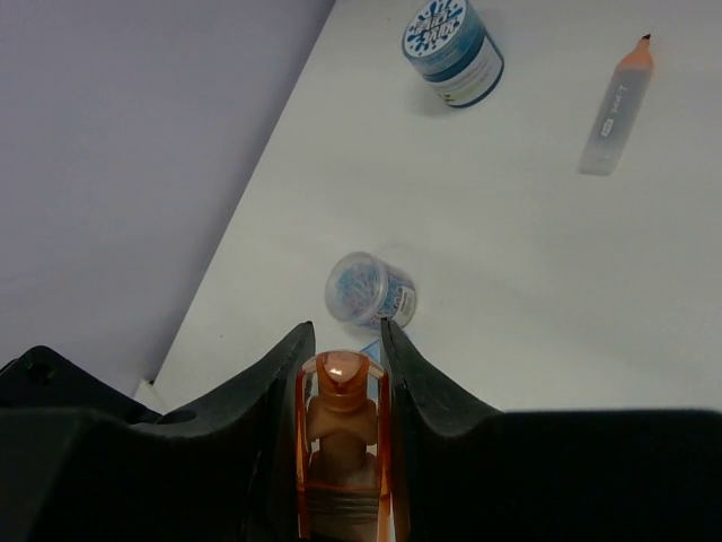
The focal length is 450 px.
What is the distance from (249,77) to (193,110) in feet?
0.29

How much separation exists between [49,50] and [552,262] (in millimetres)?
524

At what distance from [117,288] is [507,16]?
1.771 feet

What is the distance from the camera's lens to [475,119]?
15.42 inches

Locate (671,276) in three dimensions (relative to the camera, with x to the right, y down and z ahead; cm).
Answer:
(18.3, 0.1, 26.2)

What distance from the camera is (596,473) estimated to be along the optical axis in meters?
0.03

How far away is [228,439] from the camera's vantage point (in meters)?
0.06

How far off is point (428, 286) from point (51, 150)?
0.43 m

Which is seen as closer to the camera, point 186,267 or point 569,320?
point 569,320

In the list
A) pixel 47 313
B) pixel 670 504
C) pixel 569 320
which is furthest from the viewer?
pixel 47 313

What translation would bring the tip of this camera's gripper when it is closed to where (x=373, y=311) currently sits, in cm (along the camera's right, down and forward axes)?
(1.3, 0.9, 19.3)

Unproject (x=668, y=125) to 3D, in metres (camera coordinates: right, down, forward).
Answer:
(0.199, -0.097, 0.287)

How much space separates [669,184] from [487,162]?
0.438ft

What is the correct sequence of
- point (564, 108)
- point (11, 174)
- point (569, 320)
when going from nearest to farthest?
point (569, 320), point (564, 108), point (11, 174)

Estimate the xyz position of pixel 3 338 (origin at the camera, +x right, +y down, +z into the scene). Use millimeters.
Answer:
(-412, 73, 506)

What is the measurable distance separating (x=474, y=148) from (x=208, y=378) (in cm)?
39.7

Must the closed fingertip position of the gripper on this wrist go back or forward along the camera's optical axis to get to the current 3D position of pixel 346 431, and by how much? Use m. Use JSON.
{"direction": "back", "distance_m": 0.054}

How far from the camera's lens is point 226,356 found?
0.53 metres

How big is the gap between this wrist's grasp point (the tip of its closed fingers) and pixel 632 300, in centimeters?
21.0

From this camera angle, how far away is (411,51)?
367 mm

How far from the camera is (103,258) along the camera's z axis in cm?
54.5

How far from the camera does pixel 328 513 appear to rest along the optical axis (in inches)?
3.83

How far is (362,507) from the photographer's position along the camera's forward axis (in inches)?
3.78

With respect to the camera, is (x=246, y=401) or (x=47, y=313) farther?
(x=47, y=313)

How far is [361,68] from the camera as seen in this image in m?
0.52

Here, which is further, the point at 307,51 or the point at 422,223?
the point at 307,51

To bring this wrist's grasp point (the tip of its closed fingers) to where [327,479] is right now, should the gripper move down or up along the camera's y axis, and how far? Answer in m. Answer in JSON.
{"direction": "down", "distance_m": 0.025}
